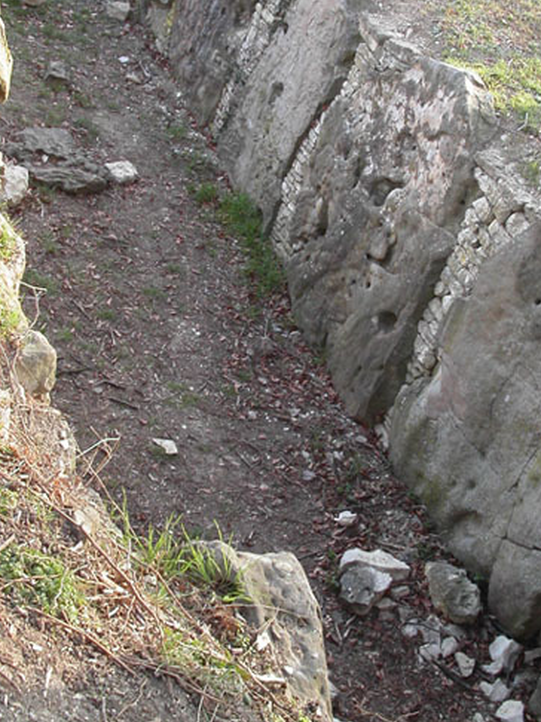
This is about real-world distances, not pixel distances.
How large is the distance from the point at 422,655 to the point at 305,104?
476 centimetres

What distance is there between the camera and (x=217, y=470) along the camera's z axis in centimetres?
599

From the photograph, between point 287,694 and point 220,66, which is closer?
point 287,694

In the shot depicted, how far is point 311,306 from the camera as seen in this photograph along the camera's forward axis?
23.8 ft

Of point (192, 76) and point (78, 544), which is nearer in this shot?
point (78, 544)

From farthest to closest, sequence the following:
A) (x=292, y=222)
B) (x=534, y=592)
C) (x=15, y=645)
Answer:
(x=292, y=222) > (x=534, y=592) > (x=15, y=645)

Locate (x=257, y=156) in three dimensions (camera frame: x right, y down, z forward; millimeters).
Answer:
(-117, -1883, 8393)

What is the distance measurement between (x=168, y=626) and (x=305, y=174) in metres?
5.05

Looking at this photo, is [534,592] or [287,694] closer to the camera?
[287,694]

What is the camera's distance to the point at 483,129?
6131 mm

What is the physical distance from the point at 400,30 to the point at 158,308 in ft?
9.72

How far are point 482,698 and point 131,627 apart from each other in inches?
94.7

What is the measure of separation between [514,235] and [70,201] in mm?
4112

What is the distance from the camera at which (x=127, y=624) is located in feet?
10.7

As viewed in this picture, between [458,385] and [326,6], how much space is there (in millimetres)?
3943

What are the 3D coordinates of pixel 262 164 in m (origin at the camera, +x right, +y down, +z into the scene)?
(-0.08, -1.80, 8.31)

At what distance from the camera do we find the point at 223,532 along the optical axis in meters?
5.53

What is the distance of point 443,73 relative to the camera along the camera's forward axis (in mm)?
6343

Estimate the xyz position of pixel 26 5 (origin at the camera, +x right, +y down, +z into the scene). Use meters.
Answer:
(-2.88, -4.19, 10.74)

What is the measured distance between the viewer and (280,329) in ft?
24.1

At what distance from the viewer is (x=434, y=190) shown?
622cm

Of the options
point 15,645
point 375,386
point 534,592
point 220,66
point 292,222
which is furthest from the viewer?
point 220,66

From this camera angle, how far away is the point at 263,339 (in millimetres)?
7174
